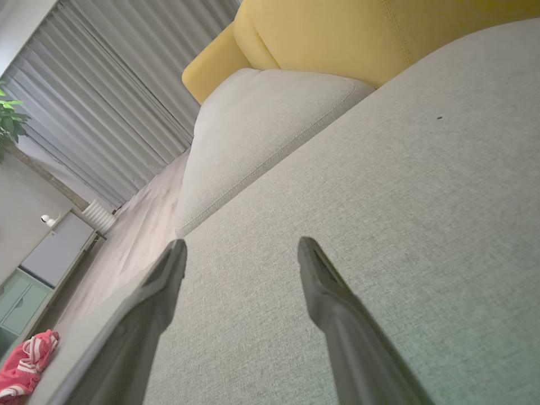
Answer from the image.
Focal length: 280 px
Input: Tell me the distance from the camera to the point at (28,369). I need it in millimetres. Tell me briefly.
Output: It's 399 mm away.
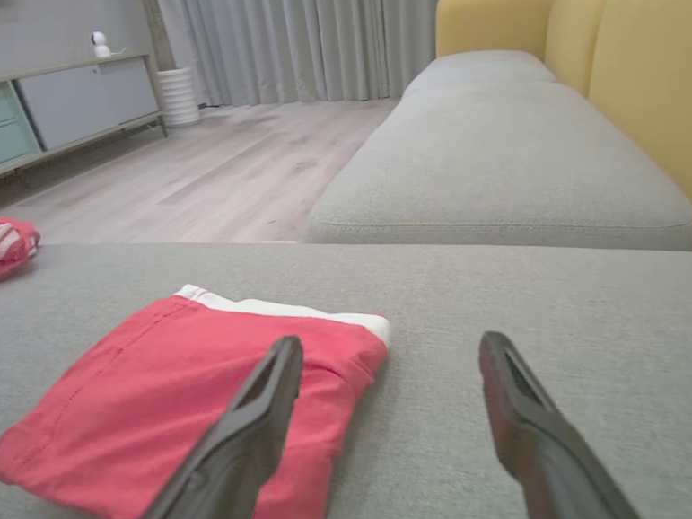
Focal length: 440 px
Input: Tell me the distance from the camera to the point at (56,93). I need it in millimetres. Tell me briefly.
Output: It's 2320 mm away.
